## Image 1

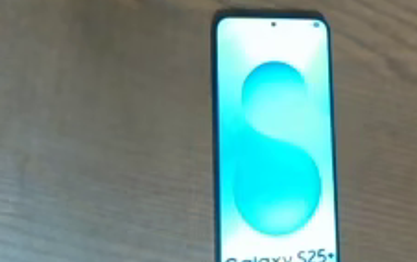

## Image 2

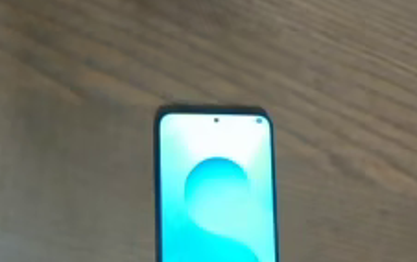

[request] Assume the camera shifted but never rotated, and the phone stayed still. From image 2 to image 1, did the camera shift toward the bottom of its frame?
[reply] Yes.
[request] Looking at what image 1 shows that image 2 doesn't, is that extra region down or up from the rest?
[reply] Down.
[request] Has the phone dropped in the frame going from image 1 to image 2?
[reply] Yes.
